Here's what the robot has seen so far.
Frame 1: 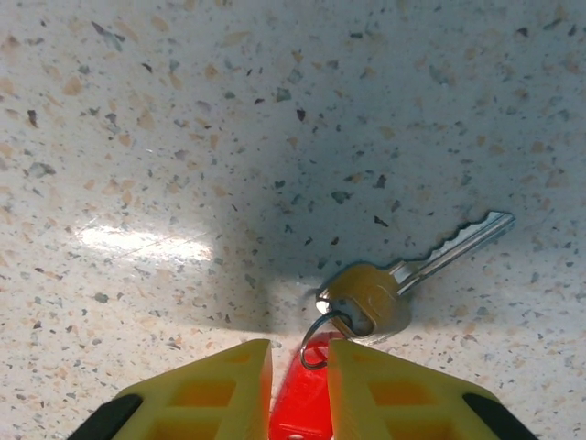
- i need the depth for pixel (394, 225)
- approximately 8.8cm
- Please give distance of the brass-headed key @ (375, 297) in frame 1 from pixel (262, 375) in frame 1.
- approximately 3.7cm
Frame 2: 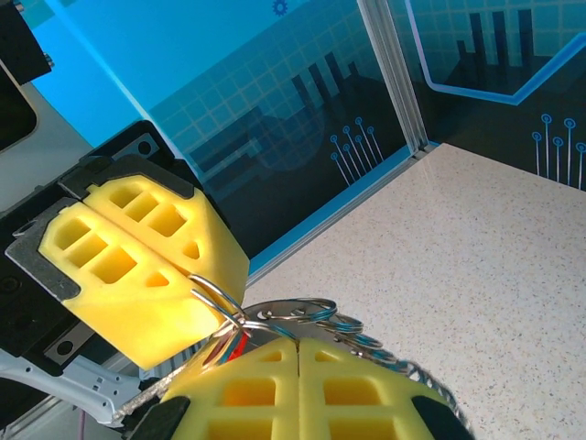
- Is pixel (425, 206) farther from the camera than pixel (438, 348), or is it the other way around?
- pixel (425, 206)
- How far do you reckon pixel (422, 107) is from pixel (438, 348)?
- approximately 56.4cm
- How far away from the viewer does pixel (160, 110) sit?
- approximately 67.9cm
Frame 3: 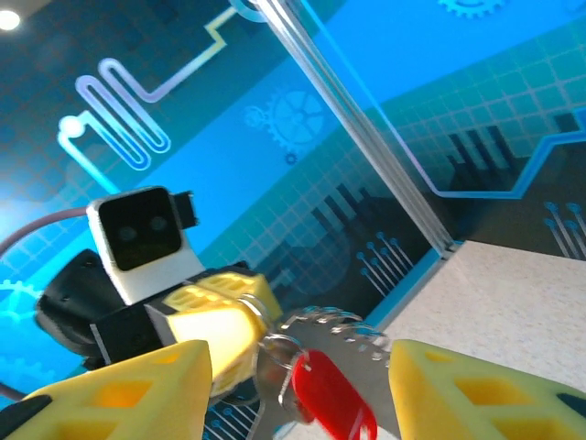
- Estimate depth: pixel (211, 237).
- approximately 78.7cm
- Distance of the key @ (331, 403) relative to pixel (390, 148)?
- approximately 79.9cm
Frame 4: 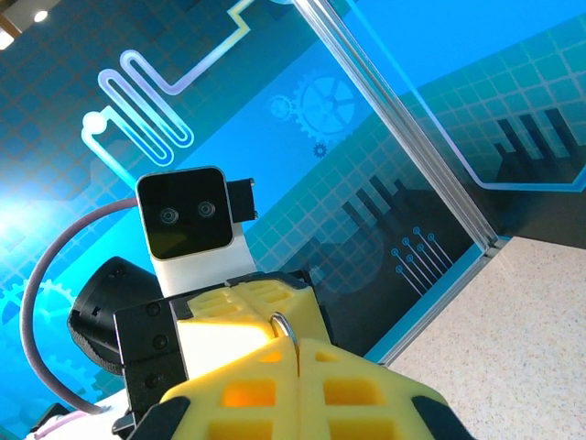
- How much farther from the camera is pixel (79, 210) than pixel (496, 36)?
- approximately 19.5cm
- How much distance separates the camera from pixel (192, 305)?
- approximately 13.7cm
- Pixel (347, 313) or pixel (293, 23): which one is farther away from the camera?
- pixel (347, 313)
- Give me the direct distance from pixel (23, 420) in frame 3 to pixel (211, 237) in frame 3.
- approximately 74.2cm
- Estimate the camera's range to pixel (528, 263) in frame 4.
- approximately 71.1cm
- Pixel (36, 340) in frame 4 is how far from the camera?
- approximately 69.0cm
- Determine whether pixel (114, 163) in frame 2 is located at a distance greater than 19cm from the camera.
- no
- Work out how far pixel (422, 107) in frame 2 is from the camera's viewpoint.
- approximately 84.1cm
